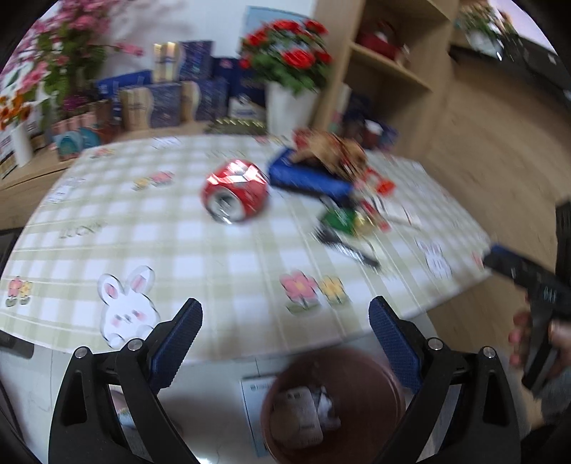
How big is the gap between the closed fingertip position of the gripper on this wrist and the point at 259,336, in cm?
9.4

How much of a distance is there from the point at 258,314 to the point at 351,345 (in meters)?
0.631

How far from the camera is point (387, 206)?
404 mm

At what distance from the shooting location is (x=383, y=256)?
1.034 ft

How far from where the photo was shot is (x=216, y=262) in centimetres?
25.0

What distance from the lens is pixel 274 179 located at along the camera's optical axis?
369 mm

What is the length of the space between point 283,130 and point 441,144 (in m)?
0.684

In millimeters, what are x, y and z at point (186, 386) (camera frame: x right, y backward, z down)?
(-289, -492, 441)

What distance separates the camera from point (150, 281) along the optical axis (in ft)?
0.690

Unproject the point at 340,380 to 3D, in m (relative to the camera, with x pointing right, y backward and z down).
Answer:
(0.133, -0.427, 0.339)

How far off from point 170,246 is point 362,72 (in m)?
1.093

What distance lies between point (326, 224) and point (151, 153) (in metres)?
0.423

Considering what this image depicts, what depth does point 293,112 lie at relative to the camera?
602mm

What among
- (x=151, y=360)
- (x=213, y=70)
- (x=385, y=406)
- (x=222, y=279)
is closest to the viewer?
(x=151, y=360)

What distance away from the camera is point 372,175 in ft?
1.584

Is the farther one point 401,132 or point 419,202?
point 401,132

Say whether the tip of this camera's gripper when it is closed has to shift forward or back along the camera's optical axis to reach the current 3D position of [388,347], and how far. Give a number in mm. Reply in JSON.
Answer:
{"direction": "back", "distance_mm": 47}

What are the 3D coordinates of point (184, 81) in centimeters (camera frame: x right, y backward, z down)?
(-35.0, -57.1, -54.8)

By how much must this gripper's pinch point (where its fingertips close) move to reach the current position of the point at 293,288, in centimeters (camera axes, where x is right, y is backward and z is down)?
(1.2, -11.5, 2.4)

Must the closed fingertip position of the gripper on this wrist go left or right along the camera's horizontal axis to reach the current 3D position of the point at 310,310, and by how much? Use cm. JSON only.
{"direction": "right", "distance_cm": 2.9}

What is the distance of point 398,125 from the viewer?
797mm

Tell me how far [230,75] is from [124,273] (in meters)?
0.788

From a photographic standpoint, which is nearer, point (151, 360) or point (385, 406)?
point (151, 360)

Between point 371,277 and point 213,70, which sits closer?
point 371,277

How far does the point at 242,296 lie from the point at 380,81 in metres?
1.160

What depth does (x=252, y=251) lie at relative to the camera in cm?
27.5

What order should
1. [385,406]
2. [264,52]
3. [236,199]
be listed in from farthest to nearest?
[264,52] → [385,406] → [236,199]
